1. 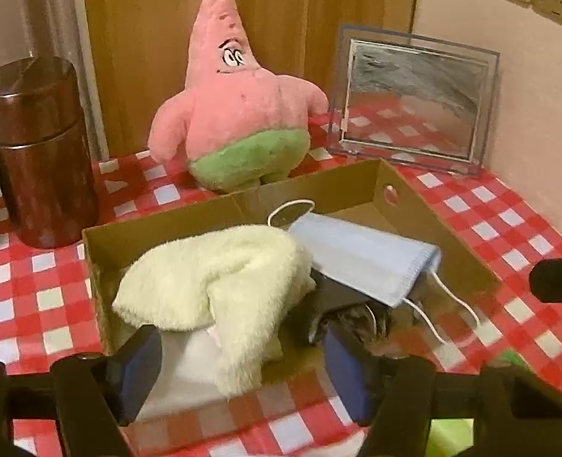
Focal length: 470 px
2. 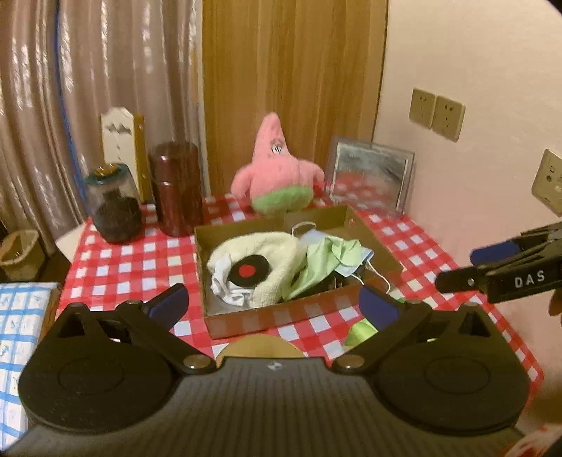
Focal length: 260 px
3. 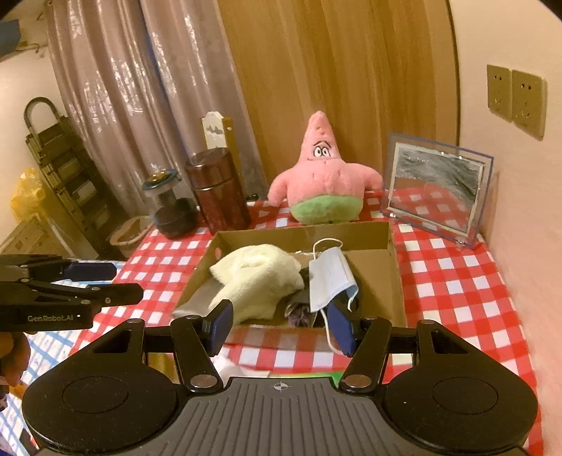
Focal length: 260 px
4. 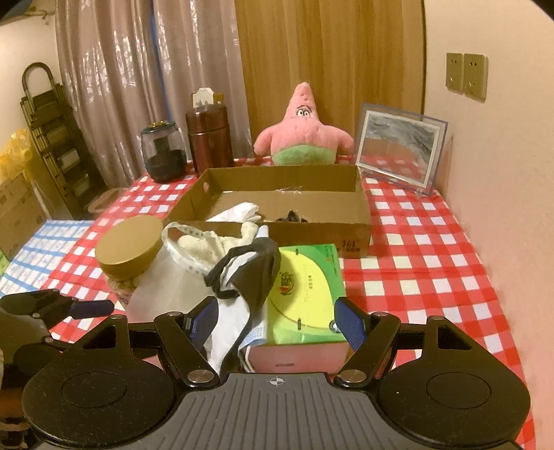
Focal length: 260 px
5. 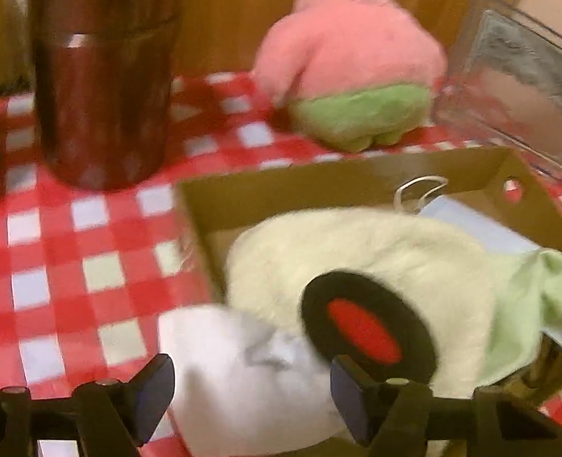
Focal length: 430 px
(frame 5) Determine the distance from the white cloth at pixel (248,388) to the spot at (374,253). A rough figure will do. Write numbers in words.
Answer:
twelve centimetres
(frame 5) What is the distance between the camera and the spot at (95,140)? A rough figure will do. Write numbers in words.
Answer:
twenty-nine centimetres
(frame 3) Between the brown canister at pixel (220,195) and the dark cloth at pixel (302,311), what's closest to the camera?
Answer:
the dark cloth
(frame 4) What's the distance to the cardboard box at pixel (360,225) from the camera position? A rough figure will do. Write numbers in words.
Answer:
thirty-five centimetres
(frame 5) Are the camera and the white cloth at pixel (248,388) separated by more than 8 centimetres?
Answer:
yep
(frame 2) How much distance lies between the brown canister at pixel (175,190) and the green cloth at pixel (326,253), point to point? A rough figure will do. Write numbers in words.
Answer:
thirty-two centimetres
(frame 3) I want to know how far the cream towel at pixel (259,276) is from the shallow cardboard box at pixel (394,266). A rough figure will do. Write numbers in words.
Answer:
twenty centimetres
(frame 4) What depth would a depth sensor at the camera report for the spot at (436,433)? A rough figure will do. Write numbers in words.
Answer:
four centimetres
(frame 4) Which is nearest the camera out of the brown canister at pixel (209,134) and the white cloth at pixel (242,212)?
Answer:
the white cloth
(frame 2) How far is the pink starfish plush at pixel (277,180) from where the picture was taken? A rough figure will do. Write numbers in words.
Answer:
fifty-seven centimetres
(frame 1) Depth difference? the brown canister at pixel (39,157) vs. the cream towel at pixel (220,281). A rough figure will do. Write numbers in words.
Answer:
six centimetres
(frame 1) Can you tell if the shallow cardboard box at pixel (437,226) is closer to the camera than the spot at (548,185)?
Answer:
yep
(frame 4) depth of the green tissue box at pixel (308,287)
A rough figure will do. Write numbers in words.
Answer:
twenty-five centimetres
